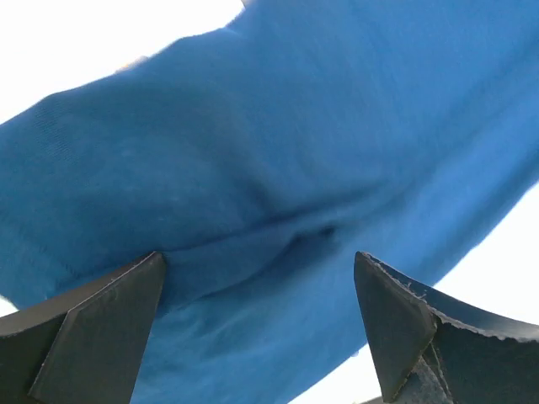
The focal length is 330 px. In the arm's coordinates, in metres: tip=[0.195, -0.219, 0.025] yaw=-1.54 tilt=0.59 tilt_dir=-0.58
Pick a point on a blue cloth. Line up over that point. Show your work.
Blue cloth: pixel (278, 168)
Where the gripper would land: (251, 250)
Offset right in the image ≈ 0.013 m
Offset up in the image ≈ 0.039 m
Image right, in the arm's axes = (cos(yaw), sin(yaw)) = (cos(-1.54), sin(-1.54)) = (0.031, -1.000)
Image up, in the arm's axes = (-sin(yaw), cos(yaw)) = (1.000, 0.031)
Move = offset right × image right + offset up × image up = 0.013 × (0.031, -1.000) + 0.039 × (1.000, 0.031) = (0.039, -0.012) m
New position = tip + move = (0.195, -0.219) + (0.039, -0.012) = (0.234, -0.231) m
Distance to move = √(0.039² + (-0.012)²) = 0.041 m
Lined up before the move (within 0.02 m)? 0.041 ≥ 0.02, so no
